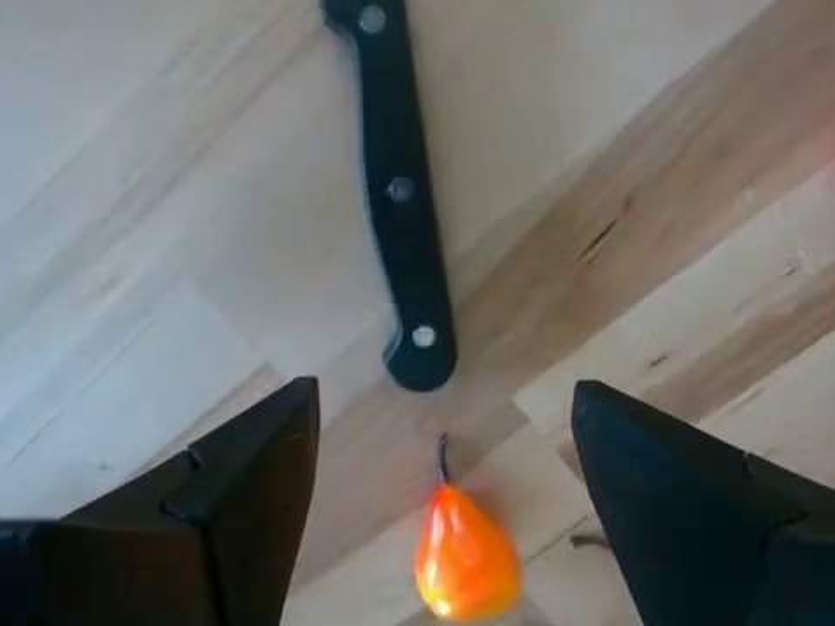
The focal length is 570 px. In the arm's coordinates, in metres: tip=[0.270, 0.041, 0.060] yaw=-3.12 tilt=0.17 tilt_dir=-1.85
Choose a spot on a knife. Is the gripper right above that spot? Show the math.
Knife: at (385, 44)
Going straight down, the gripper lands at: (422, 348)
Error right in the image ≈ -0.010 m
Error up in the image ≈ 0.079 m
Image right, in the arm's axes = (cos(yaw), sin(yaw)) = (cos(-3.12), sin(-3.12)) = (-1.000, -0.022)
Image up, in the arm's axes = (-sin(yaw), cos(yaw)) = (0.022, -1.000)
Move = error right × image right + error up × image up = -0.010 × (-1.000, -0.022) + 0.079 × (0.022, -1.000) = (0.012, -0.079) m
Goal = tip + move = (0.270, 0.041) + (0.012, -0.079) = (0.282, -0.038) m
Length of the move = √(0.012² + (-0.079)²) = 0.080 m
Lined up (within 0.02 m)? 0.080 ≥ 0.02, so no
